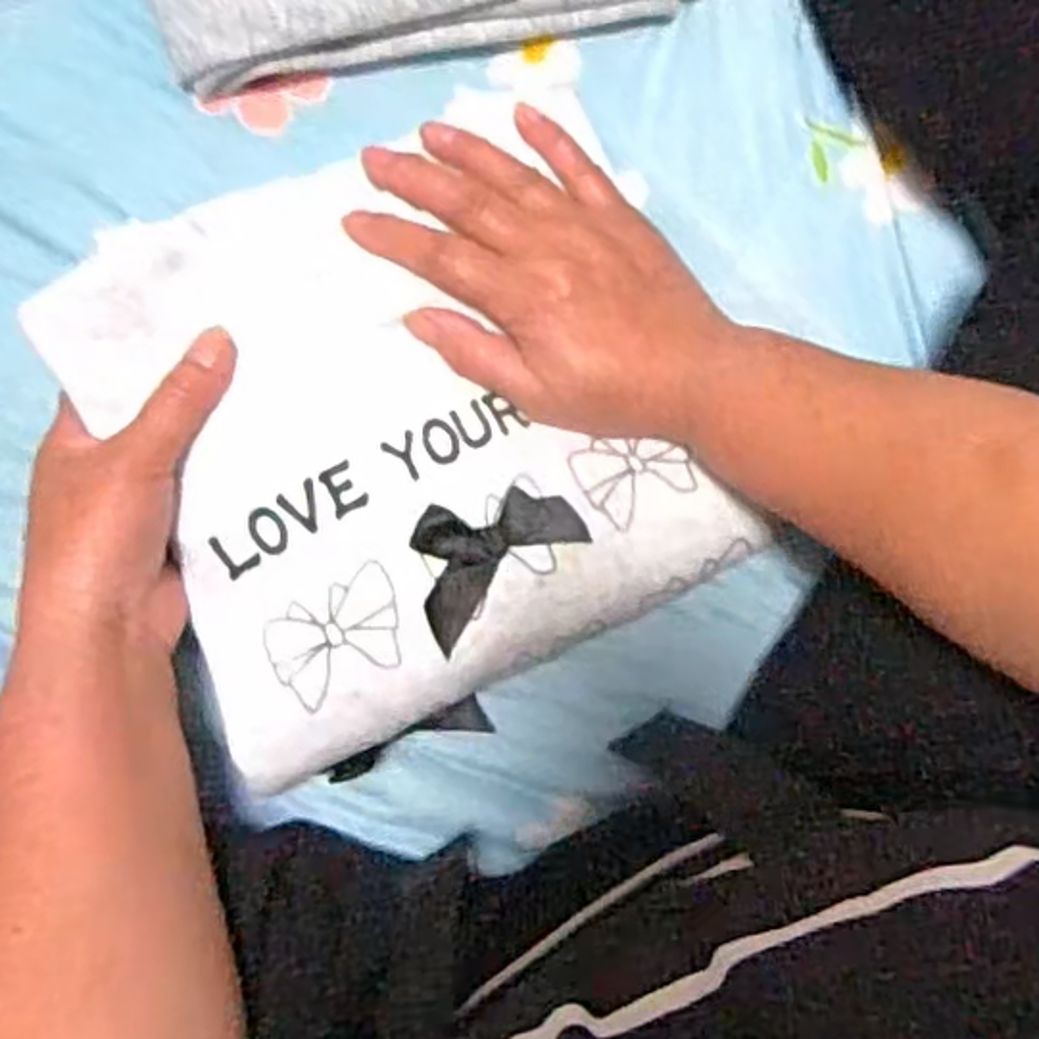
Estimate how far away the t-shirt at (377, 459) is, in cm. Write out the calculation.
Edges: (235, 784), (771, 535)
True span ≈ 23.8 cm
Span in the image = √((771 − 235)² + (784 − 535)²) = 591 px
Focal length ≈ 1080 px
Distance = focal length × true span ÷ span in the image = 1080 × 23.8 ÷ 591 = 43.5 cm
